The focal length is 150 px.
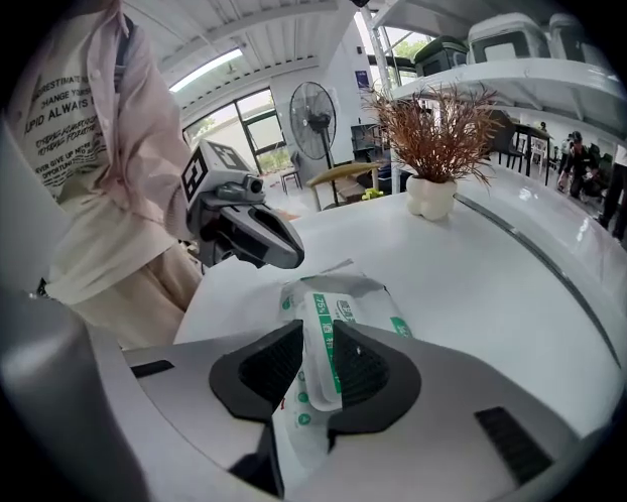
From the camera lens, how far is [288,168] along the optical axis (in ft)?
11.172

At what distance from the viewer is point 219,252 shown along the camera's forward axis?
0.191 meters

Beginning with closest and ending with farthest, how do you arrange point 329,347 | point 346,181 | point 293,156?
point 329,347 < point 346,181 < point 293,156

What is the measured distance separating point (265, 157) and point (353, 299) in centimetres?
425.9

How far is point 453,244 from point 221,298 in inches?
16.44

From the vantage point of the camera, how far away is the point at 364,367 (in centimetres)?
7.0

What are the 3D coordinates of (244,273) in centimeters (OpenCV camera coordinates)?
(-13.7, 4.5, 28.6)

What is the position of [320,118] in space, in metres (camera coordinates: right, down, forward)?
(0.058, -1.322, 1.224)

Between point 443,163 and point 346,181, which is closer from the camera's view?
point 443,163

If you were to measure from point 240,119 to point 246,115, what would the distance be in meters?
0.179

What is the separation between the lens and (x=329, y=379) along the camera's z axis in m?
0.102

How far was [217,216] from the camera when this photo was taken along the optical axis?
0.157 meters

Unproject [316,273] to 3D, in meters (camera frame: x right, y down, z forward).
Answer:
(0.004, 0.036, 0.240)

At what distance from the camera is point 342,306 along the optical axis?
0.151 m

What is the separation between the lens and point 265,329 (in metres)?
0.181

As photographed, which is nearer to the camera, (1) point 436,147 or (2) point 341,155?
(1) point 436,147

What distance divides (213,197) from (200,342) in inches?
8.16

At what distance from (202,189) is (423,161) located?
0.340 meters

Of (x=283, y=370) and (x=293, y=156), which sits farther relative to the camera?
(x=293, y=156)

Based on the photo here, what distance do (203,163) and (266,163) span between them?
4131 millimetres

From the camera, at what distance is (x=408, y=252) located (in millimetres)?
221

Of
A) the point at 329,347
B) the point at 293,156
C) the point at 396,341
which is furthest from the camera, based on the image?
the point at 293,156

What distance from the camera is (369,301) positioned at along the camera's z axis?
0.149 m
